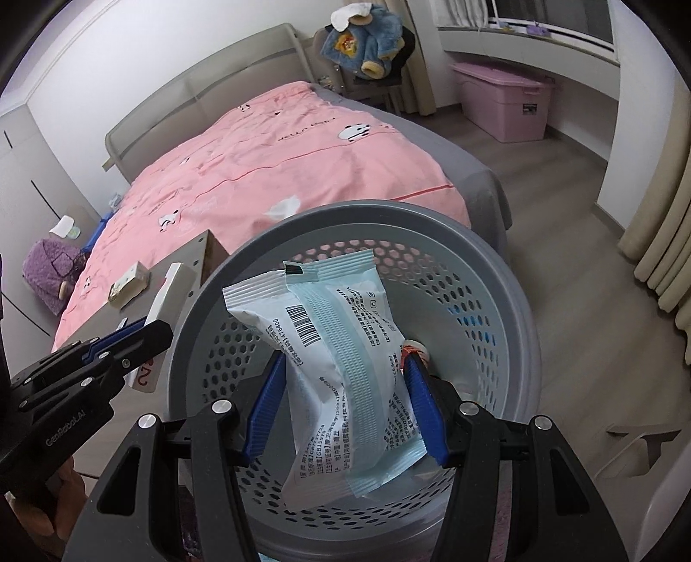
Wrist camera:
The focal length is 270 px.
the spot at pixel (x=432, y=316) distance from lens (cm)	25.6
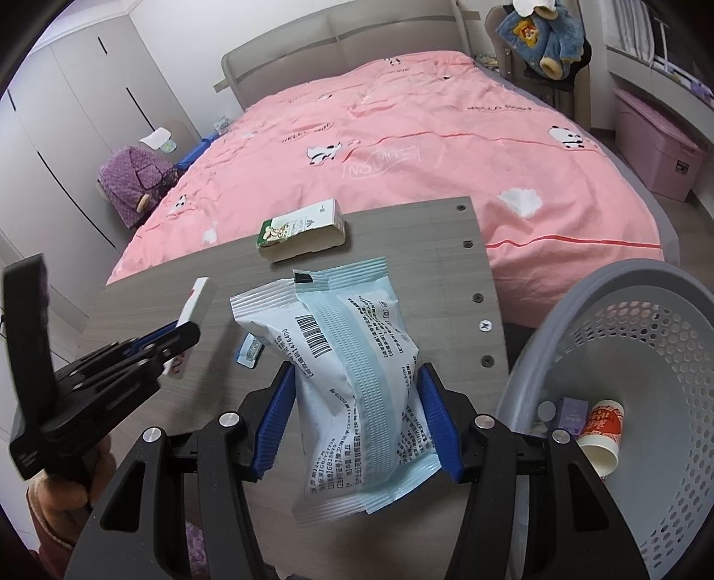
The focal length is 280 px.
the spot at pixel (x=568, y=246) distance from lens (cm)	27.3
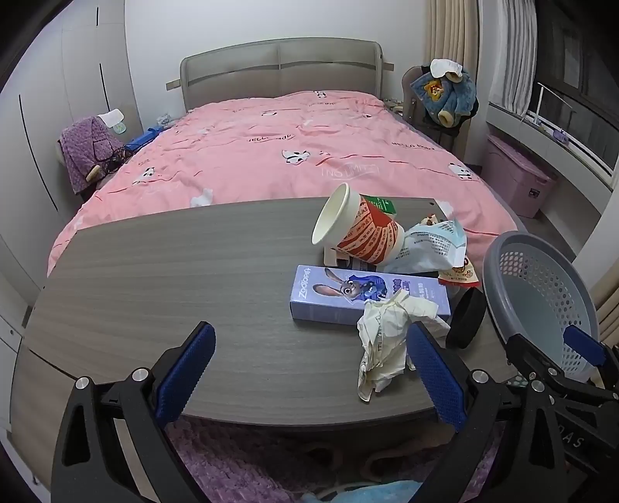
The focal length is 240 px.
the spot at pixel (x=136, y=346) distance from lens (cm)	20.1
